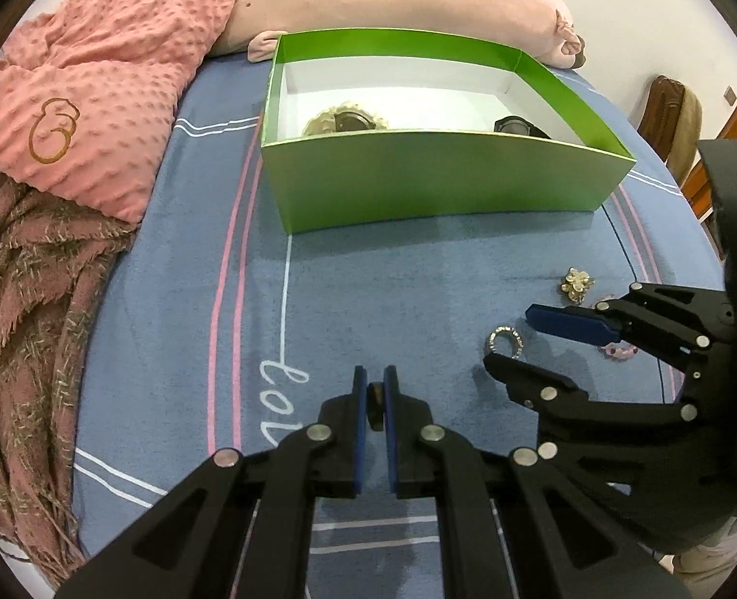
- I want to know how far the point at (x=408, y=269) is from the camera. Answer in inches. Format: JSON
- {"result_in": 7.0}
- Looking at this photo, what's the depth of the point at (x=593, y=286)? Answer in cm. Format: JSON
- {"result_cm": 18.2}
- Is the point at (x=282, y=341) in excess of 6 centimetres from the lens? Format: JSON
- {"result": true}
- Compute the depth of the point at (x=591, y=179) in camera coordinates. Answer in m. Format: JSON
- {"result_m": 0.165}
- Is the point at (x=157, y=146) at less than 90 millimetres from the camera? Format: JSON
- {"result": false}
